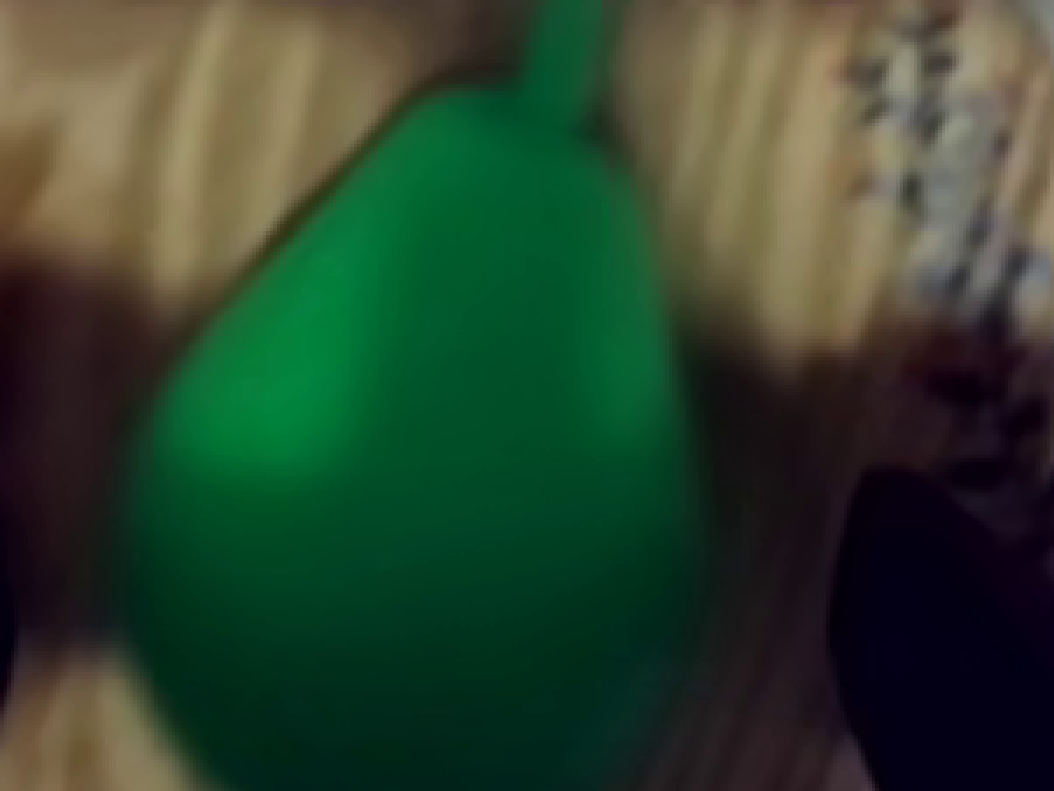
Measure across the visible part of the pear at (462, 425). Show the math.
True size ~ 5.8 cm
Opposite edges: (121, 493), (684, 381)
Size in pixels = sqrt((684 - 121)**2 + (493 - 381)**2) = 574 px
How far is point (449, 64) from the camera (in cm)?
16.5
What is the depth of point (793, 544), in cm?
16.2
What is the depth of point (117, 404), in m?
0.18
